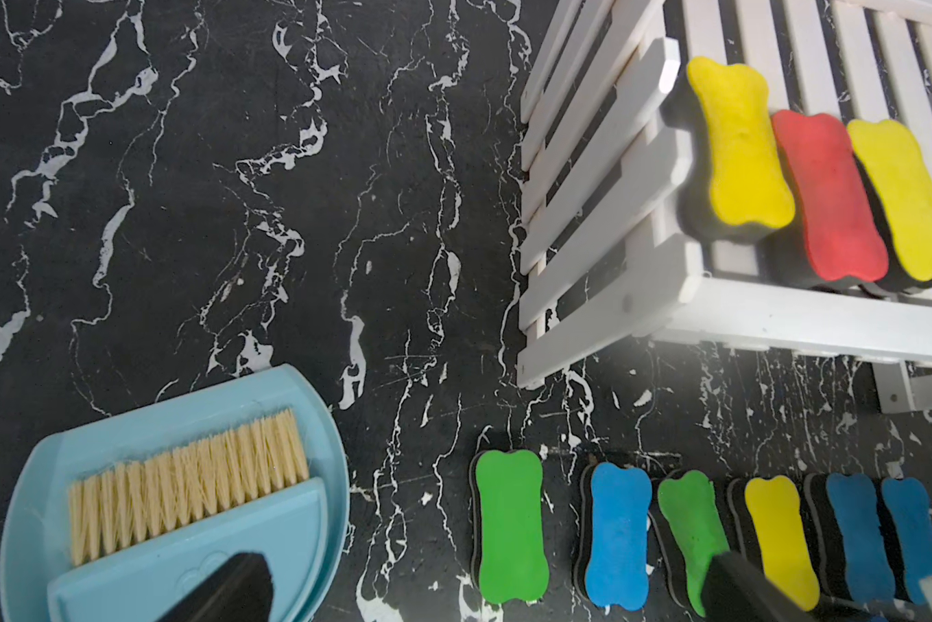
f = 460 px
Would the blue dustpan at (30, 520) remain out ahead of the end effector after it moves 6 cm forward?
yes
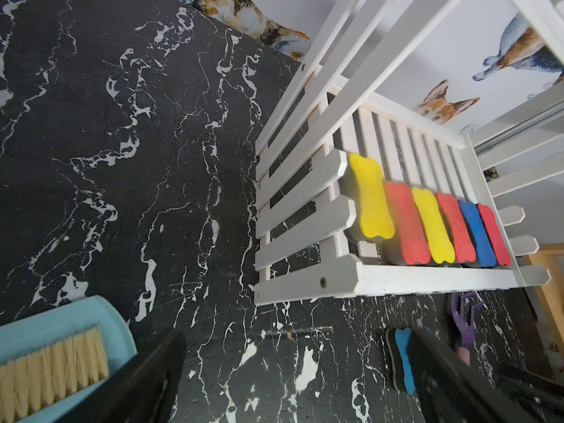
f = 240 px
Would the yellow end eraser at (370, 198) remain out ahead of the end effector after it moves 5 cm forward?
yes
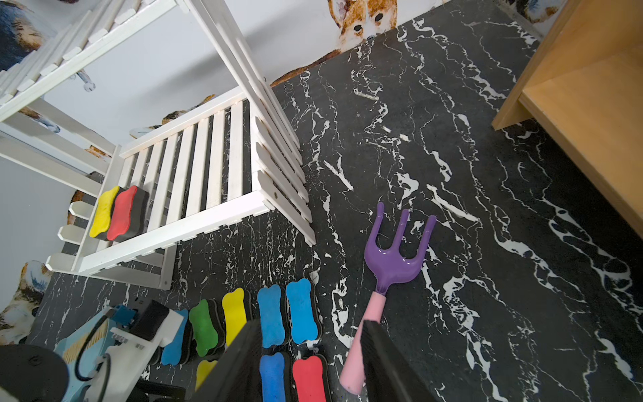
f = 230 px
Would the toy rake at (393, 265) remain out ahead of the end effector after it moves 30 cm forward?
no
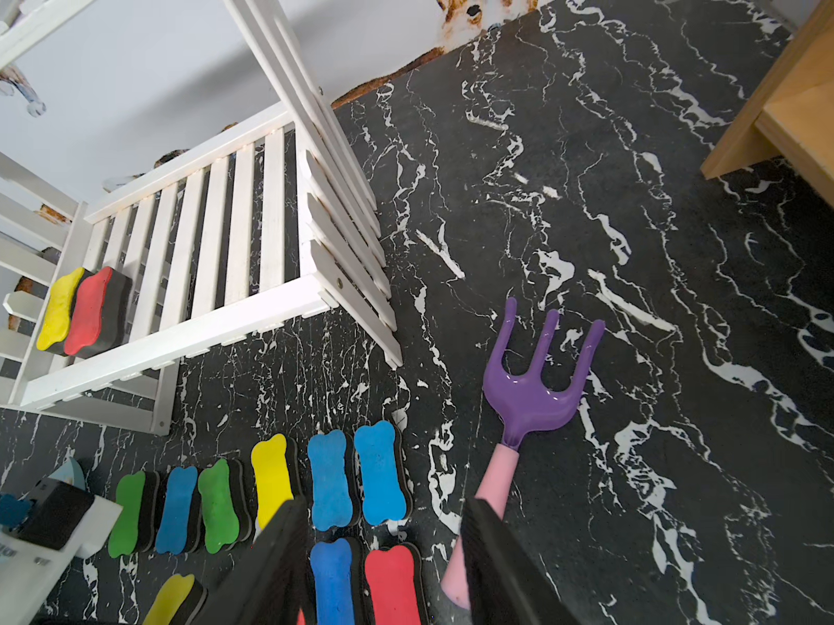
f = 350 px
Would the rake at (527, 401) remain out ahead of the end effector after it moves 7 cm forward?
yes
